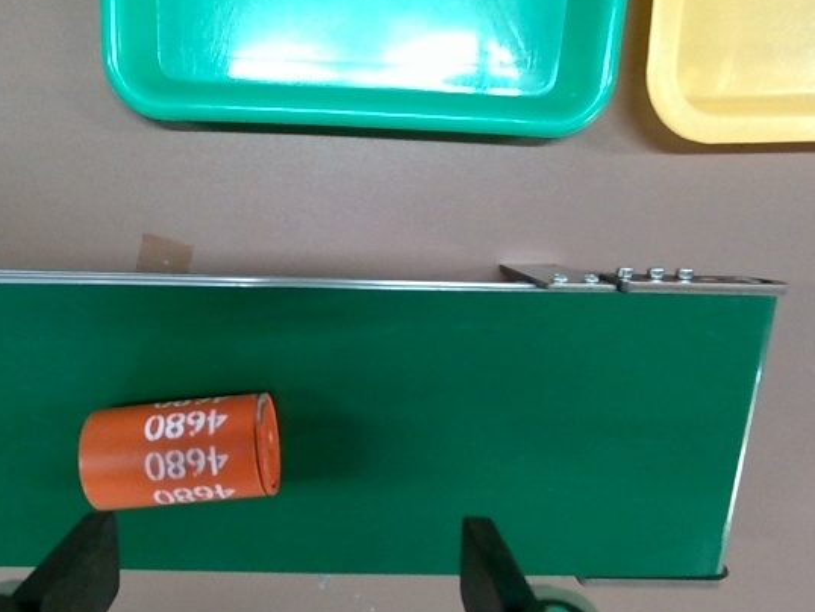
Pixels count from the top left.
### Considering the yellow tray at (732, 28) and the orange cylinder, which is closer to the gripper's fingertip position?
The orange cylinder.

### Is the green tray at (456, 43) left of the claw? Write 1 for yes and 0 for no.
0

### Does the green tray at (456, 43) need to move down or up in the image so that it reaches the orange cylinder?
Down.

